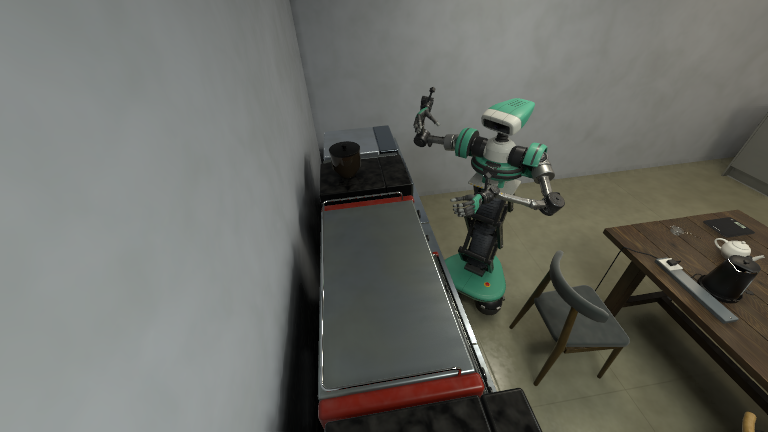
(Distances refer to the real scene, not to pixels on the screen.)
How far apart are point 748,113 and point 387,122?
173.69 inches

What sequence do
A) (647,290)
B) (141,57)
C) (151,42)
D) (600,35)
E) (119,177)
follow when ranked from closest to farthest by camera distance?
1. (119,177)
2. (141,57)
3. (151,42)
4. (647,290)
5. (600,35)

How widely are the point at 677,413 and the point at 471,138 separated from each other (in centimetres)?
212.3

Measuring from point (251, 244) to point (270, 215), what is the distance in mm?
250

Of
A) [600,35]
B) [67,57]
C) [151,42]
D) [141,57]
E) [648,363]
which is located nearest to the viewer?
[67,57]

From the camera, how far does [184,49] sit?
2.142 ft

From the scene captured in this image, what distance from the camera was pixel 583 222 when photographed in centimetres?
330.2

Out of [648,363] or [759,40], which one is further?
[759,40]

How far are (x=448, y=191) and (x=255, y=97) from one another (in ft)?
9.760

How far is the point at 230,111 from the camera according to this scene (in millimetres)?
870

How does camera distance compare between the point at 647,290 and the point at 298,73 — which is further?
the point at 647,290

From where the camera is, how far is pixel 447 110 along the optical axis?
10.406 ft

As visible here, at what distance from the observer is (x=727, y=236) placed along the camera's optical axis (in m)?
2.004

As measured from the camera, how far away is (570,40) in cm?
291.7

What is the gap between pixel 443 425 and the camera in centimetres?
63.9

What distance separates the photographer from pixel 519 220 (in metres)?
3.375

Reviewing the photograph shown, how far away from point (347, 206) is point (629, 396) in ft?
7.228

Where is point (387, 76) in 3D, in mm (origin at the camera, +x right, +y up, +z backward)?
(32, 1295, -2881)

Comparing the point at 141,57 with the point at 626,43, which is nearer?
the point at 141,57

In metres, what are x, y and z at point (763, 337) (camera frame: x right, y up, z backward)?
(1.844, -0.590, -1.508)

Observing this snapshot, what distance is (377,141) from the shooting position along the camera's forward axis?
6.725ft

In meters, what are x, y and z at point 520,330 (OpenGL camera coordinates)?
(1.051, -0.882, -2.390)

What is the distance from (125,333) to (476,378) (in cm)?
77.5
